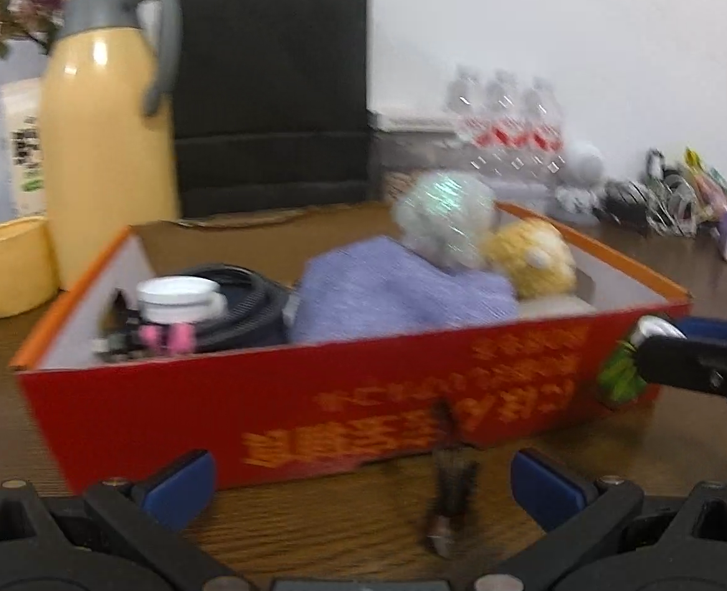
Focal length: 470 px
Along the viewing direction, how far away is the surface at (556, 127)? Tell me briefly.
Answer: Looks like 64.0 cm.
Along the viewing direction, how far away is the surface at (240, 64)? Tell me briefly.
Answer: Looks like 48.4 cm.
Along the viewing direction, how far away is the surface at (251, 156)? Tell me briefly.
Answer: Looks like 52.1 cm.
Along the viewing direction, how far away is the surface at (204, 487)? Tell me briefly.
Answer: Looks like 12.3 cm.
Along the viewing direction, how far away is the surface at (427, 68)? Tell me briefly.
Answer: Looks like 62.6 cm.
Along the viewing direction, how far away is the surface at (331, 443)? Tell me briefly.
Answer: Looks like 18.3 cm.
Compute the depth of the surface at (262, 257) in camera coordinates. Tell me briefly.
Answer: 37.6 cm or so.
